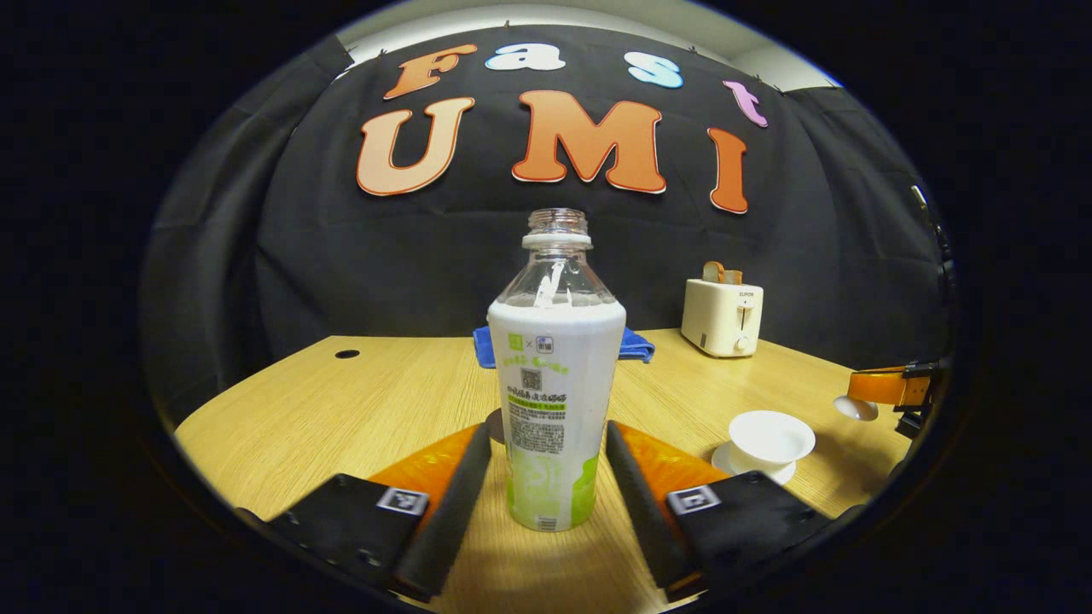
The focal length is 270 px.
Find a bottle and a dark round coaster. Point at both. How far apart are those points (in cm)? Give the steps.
Bottle: at (555, 318), depth ≈ 9.6 cm
Dark round coaster: at (495, 420), depth ≈ 30.2 cm
Difference across the image ≈ 15.9 cm
Depth difference = 30.2 - 9.6 = 20.6 cm
Straight-line distance = sqrt(difference across the image^2 + depth difference^2) = sqrt(15.9^2 + 20.6^2) = 26.0 cm
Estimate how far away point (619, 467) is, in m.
0.10
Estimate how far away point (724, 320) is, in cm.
44.4
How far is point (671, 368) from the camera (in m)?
0.43
